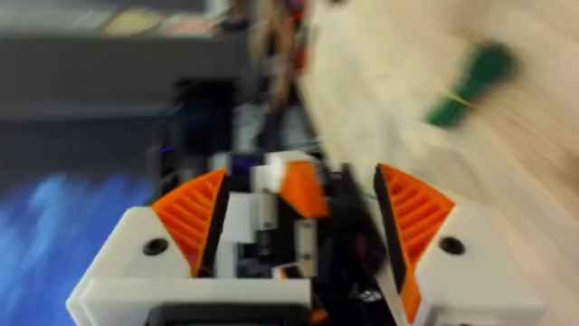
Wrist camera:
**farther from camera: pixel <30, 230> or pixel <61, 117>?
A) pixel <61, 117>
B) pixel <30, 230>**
A)

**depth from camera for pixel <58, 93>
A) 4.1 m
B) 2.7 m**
B)

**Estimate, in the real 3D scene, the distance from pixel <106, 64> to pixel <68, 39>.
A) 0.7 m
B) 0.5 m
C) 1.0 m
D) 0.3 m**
D)

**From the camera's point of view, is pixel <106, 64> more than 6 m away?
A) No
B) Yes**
A)

